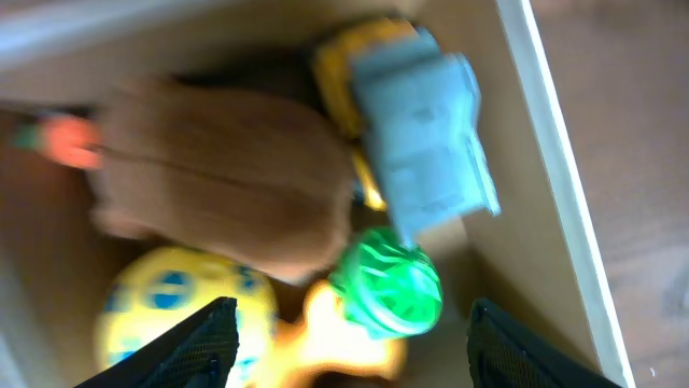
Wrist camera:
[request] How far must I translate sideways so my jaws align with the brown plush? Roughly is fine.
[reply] 5 cm to the left
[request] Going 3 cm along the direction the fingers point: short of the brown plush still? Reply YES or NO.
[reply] YES
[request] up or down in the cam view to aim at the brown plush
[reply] up
